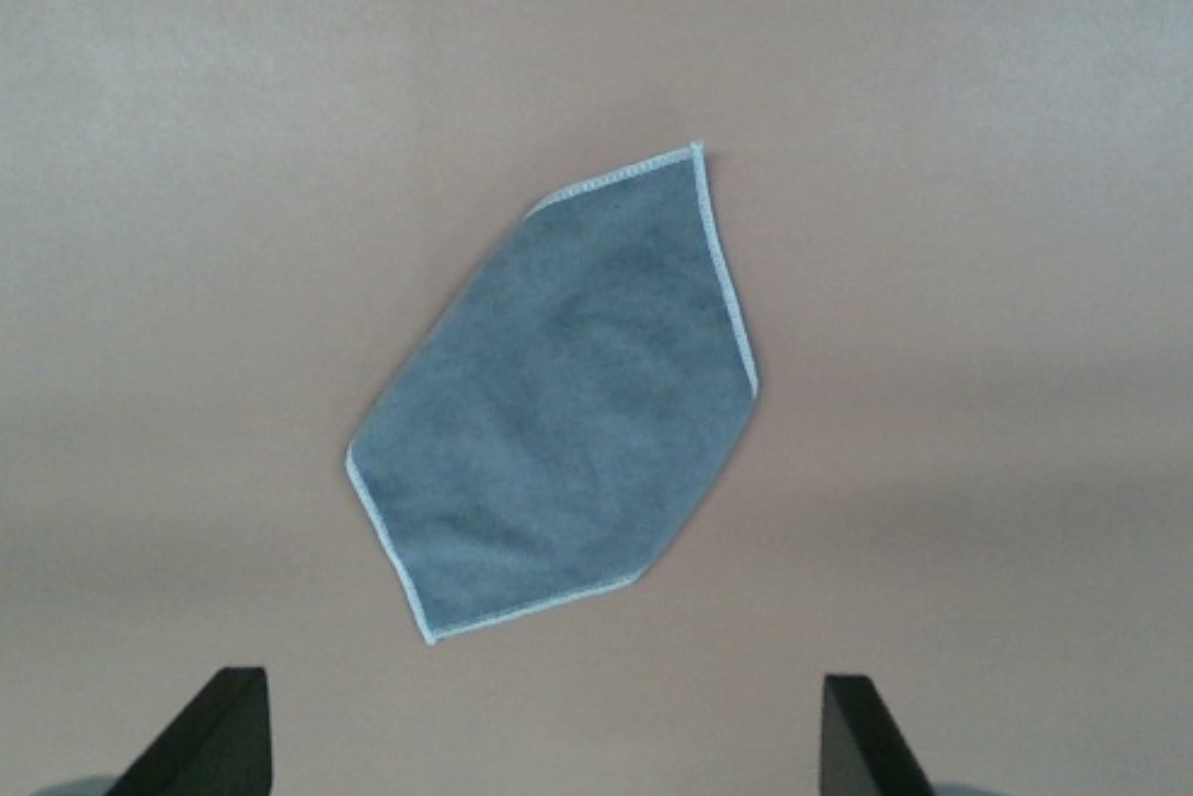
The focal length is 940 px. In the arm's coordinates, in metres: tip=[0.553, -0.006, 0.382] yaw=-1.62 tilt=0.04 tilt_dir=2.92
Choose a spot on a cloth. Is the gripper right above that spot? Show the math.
Cloth: at (571, 408)
Where the gripper would land: (595, 354)
Offset right in the image ≈ -0.015 m
Offset up in the image ≈ -0.032 m
Image right, in the arm's axes = (cos(yaw), sin(yaw)) = (cos(-1.62), sin(-1.62)) = (-0.049, -0.999)
Image up, in the arm's axes = (-sin(yaw), cos(yaw)) = (0.999, -0.049)
Move = offset right * image right + offset up * image up = -0.015 * (-0.049, -0.999) + (-0.032) * (0.999, -0.049) = (-0.031, 0.017) m
Goal = tip + move = (0.553, -0.006) + (-0.031, 0.017) = (0.522, 0.011) m
Length of the move = sqrt((-0.031)^2 + 0.017^2) = 0.035 m
Lined up (within 0.02 m)? 0.035 >= 0.02, so no
